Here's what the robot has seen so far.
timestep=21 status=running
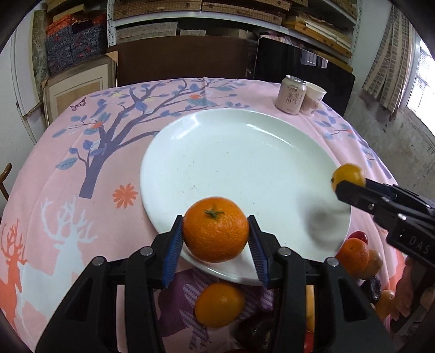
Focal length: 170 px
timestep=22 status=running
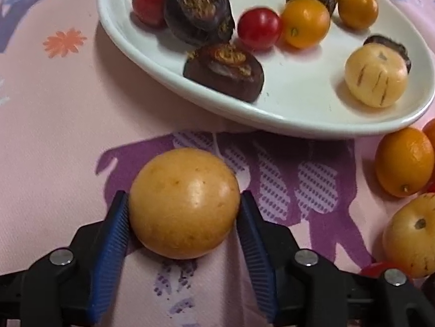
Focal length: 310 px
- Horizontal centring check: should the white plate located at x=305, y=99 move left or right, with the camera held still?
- left
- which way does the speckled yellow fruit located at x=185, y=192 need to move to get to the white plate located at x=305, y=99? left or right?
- right
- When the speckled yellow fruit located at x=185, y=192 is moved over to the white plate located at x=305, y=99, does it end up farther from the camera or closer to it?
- farther
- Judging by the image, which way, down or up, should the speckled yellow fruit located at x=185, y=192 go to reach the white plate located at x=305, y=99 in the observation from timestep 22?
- up
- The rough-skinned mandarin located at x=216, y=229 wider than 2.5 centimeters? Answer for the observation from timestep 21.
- yes
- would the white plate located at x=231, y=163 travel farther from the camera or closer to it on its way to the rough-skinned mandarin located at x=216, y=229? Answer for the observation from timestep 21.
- closer
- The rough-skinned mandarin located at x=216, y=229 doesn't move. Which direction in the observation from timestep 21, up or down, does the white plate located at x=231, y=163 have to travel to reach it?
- down
